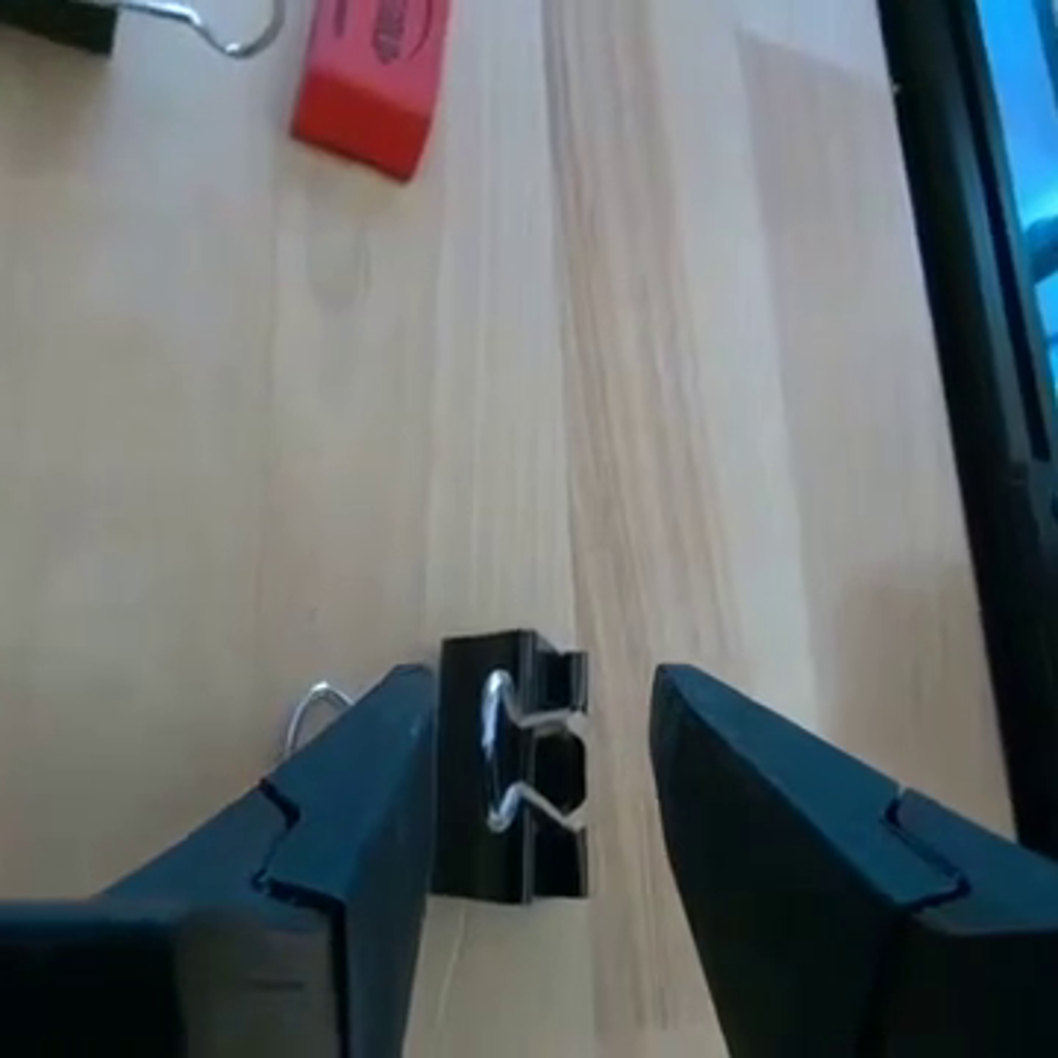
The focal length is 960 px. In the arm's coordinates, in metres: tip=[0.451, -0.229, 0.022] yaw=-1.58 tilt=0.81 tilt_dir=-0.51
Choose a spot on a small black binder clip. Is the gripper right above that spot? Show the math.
Small black binder clip: at (512, 706)
Going straight down, the gripper lands at: (477, 717)
Gap right in the picture ≈ 0.005 m
Gap up in the picture ≈ 0.002 m
Picture right, in the arm's axes = (cos(yaw), sin(yaw)) = (cos(-1.58), sin(-1.58)) = (-0.009, -1.000)
Picture up, in the arm's axes = (-sin(yaw), cos(yaw)) = (1.000, -0.009)
Move = gap right × picture right + gap up × picture up = 0.005 × (-0.009, -1.000) + 0.002 × (1.000, -0.009) = (0.002, -0.005) m
Target = tip + move = (0.451, -0.229) + (0.002, -0.005) = (0.453, -0.234) m
Distance to move = √(0.002² + (-0.005)²) = 0.005 m
Lined up (within 0.02 m)? 0.005 < 0.02, so yes
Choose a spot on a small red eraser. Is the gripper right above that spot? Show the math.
Small red eraser: at (374, 48)
Going straight down, the gripper lands at: (477, 717)
Gap right in the picture ≈ -0.016 m
Gap up in the picture ≈ 0.100 m
Picture right, in the arm's axes = (cos(yaw), sin(yaw)) = (cos(-1.58), sin(-1.58)) = (-0.009, -1.000)
Picture up, in the arm's axes = (-sin(yaw), cos(yaw)) = (1.000, -0.009)
Move = gap right × picture right + gap up × picture up = -0.016 × (-0.009, -1.000) + 0.100 × (1.000, -0.009) = (0.100, 0.015) m
Target = tip + move = (0.451, -0.229) + (0.100, 0.015) = (0.551, -0.214) m
Distance to move = √(0.100² + 0.015²) = 0.101 m
Lined up (within 0.02 m)? 0.101 ≥ 0.02, so no
